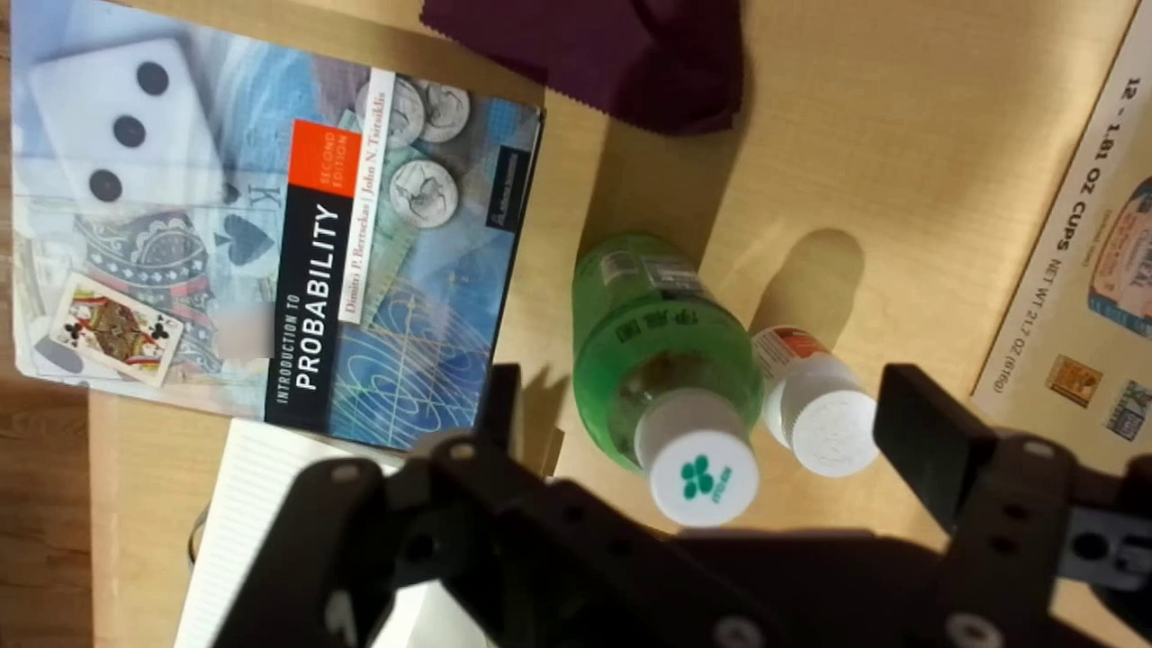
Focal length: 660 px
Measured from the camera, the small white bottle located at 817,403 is 29 cm away.
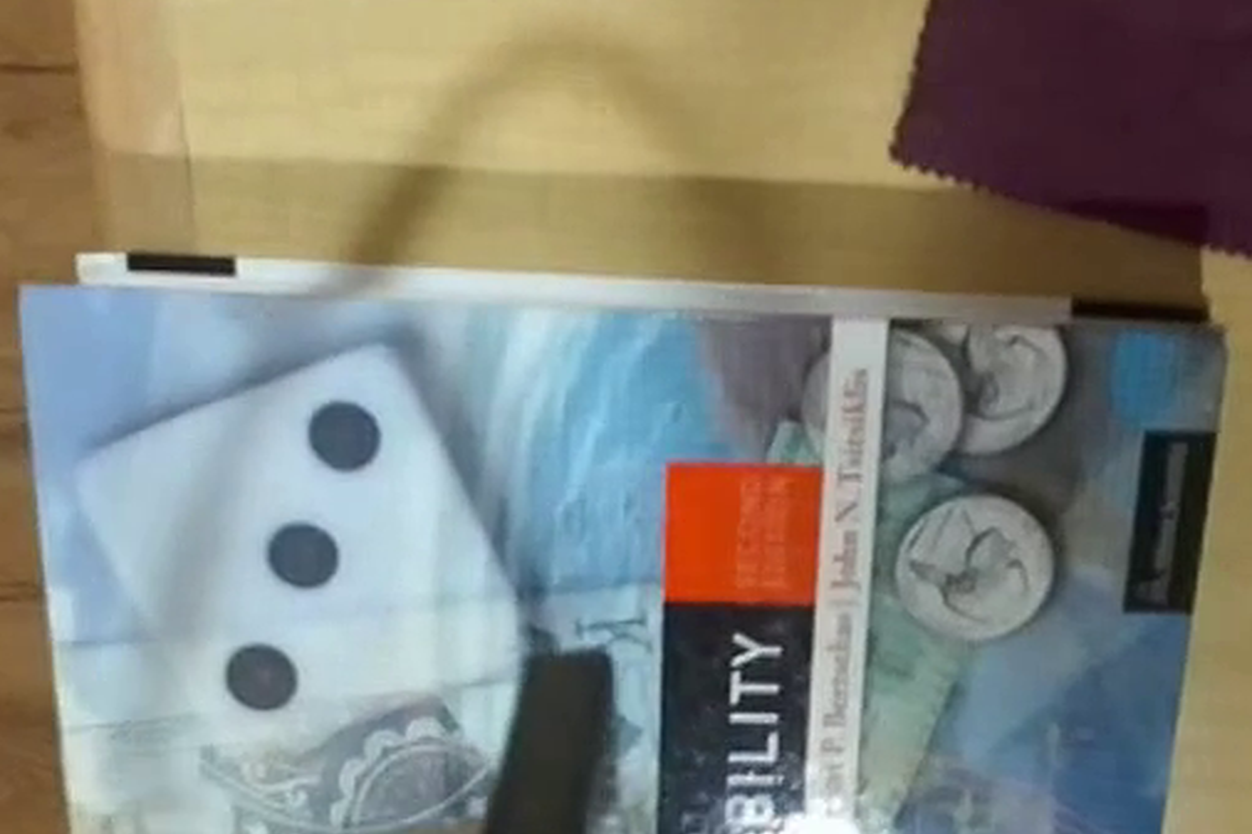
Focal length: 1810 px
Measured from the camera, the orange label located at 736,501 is 37 cm away.
